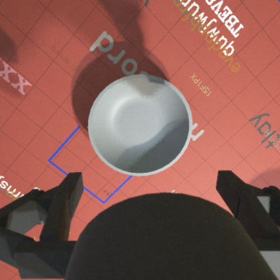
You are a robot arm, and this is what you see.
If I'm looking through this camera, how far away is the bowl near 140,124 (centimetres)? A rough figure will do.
Around 21 centimetres.
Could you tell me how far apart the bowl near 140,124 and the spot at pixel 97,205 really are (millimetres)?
Around 109 millimetres.
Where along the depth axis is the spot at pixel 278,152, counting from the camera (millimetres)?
Around 234 millimetres.
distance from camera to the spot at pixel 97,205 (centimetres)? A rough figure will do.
Around 24 centimetres.
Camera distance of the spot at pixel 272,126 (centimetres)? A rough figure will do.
Around 22 centimetres.
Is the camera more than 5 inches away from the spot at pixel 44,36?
Yes.
